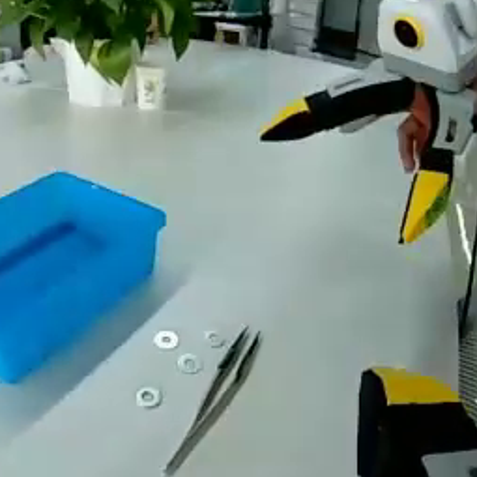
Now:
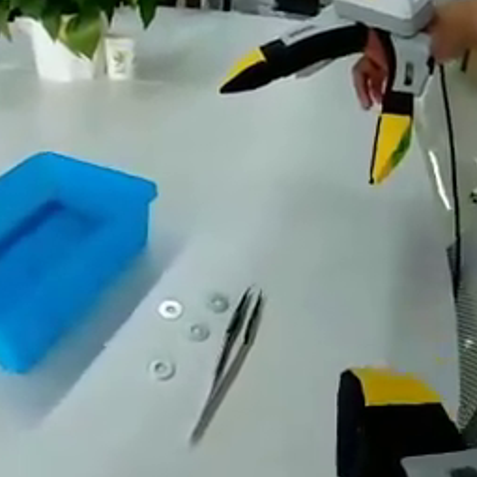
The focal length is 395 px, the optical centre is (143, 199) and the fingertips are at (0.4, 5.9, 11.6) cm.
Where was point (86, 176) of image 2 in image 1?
[99, 199]
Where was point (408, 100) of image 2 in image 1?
[448, 157]
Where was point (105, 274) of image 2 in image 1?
[108, 297]
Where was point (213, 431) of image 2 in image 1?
[192, 462]
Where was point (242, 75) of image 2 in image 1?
[283, 124]
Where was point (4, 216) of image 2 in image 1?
[16, 229]
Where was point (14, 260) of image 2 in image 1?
[20, 274]
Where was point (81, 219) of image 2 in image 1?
[90, 240]
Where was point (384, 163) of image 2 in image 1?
[416, 222]
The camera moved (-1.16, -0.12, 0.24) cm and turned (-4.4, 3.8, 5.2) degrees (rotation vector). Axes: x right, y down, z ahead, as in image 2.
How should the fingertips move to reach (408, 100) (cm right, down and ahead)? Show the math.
Same point in image 1: (448, 157)
Lens distortion: too large to triangulate
Estimated depth ~ 23.4 cm
Right of the camera ~ 19.3 cm
Down from the camera ~ -7.2 cm
From the fingertips = (right, down, depth) - fingertips = (19.3, -7.2, 23.4) - (0.4, 5.9, 11.6) = (18.9, -13.1, 11.8) cm
Would the fingertips close on that exact spot? no
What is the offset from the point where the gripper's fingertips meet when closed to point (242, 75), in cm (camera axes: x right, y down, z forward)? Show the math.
Same point in image 1: (283, 124)
Lens distortion: small
Without the rotation = (283, 124) rotated by (4.4, -3.8, -5.2) degrees = (248, 83)
Disparity in y = 83 - 75 = 8 px, too small to triangulate
Estimated depth ~ 29.7 cm
Right of the camera ~ 7.8 cm
Down from the camera ~ -9.8 cm
From the fingertips = (right, down, depth) - fingertips = (7.8, -9.8, 29.7) - (0.4, 5.9, 11.6) = (7.4, -15.7, 18.1) cm
Would the fingertips close on that exact spot? no
